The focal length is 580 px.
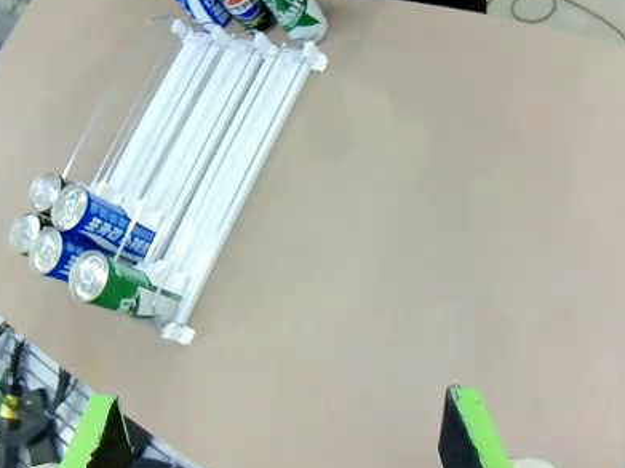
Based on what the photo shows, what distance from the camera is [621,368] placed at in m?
0.473

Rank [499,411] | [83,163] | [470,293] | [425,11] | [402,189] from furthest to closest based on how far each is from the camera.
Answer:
[83,163]
[425,11]
[402,189]
[470,293]
[499,411]

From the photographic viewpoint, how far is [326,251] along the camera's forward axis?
615 millimetres

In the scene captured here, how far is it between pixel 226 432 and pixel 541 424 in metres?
0.323

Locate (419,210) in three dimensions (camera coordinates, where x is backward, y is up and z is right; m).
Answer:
(-0.591, 0.024, 0.110)

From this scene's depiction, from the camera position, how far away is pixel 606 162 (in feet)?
1.746

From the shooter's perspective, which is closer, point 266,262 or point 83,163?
point 266,262

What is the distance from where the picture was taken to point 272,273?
0.631 metres

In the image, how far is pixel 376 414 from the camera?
1.790 ft

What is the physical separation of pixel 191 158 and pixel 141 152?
8.5 centimetres

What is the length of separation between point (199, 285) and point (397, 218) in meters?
0.236

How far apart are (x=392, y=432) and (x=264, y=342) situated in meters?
0.167

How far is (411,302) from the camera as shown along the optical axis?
22.29 inches

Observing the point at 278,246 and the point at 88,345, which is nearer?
the point at 278,246

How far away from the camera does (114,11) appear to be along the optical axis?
2.908 feet

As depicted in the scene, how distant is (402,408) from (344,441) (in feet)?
0.218

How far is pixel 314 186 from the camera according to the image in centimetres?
64.4

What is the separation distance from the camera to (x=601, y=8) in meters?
1.514

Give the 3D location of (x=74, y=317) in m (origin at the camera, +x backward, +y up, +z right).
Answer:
(-0.721, -0.111, -0.314)

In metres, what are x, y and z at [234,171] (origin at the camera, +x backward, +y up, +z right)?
(-0.682, 0.074, -0.093)

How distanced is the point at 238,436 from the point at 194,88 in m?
0.446

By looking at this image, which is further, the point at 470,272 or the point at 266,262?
the point at 266,262

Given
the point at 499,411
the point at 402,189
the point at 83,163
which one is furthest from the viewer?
the point at 83,163
